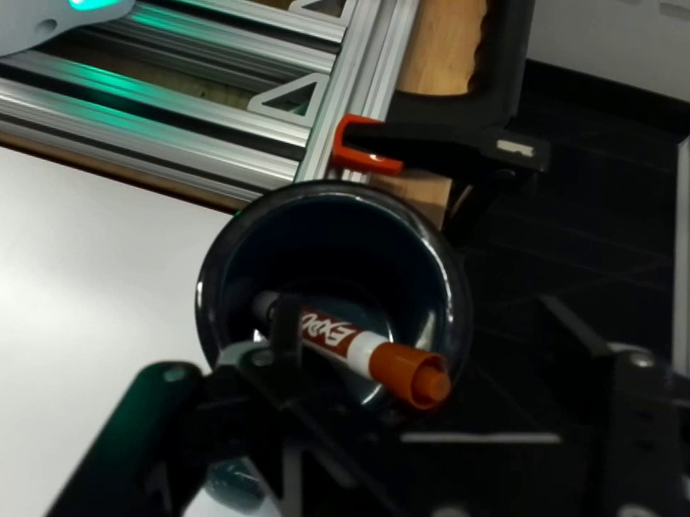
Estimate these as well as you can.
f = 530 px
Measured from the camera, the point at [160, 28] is 31 cm away.
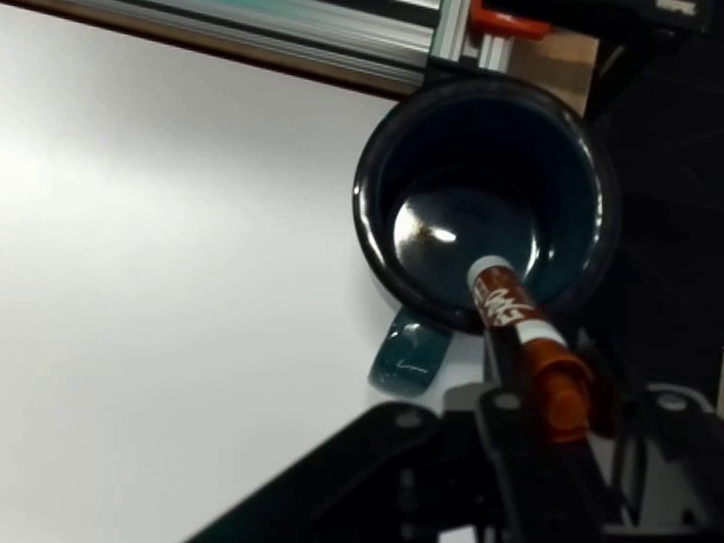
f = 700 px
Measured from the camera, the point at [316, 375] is 35 cm away.
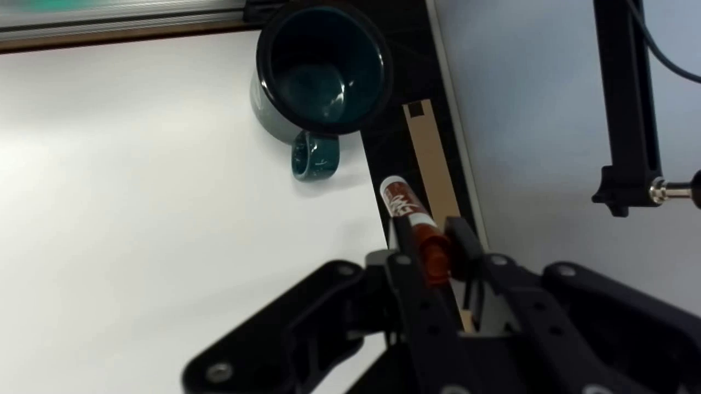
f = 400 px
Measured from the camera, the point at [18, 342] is 30 cm away.
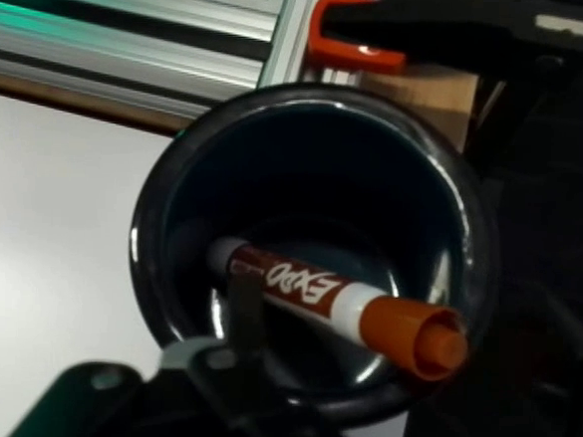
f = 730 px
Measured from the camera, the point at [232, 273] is 25 cm away.
